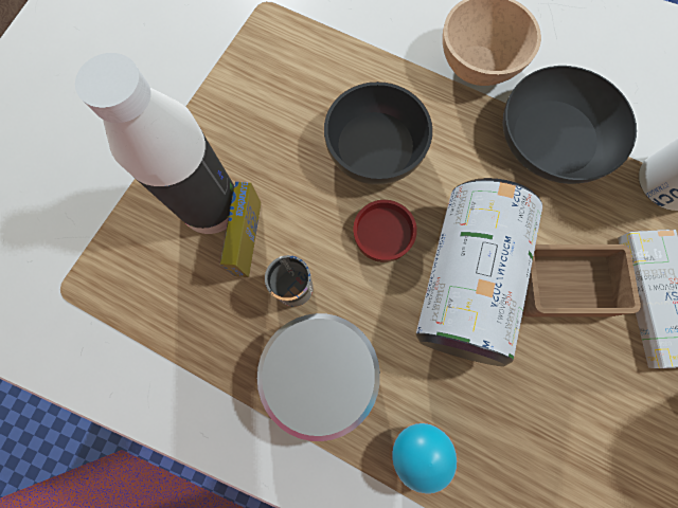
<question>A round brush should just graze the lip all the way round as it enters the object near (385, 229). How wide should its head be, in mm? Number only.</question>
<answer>45</answer>
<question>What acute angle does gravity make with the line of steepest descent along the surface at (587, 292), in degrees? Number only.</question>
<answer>90</answer>
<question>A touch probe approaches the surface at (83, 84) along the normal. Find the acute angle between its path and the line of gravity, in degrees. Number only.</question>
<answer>0</answer>
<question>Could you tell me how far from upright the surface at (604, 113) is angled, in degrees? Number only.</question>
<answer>44</answer>
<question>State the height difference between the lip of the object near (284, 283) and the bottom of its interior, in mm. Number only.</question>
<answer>40</answer>
